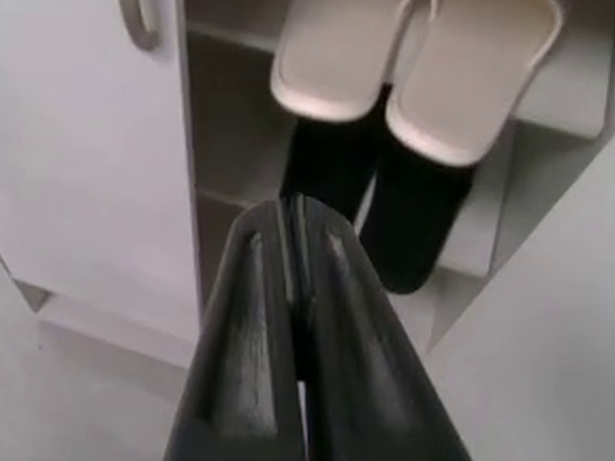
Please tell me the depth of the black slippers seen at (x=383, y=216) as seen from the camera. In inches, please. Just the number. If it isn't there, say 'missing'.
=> 29.1
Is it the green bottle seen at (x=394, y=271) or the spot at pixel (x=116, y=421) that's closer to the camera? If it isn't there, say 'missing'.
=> missing
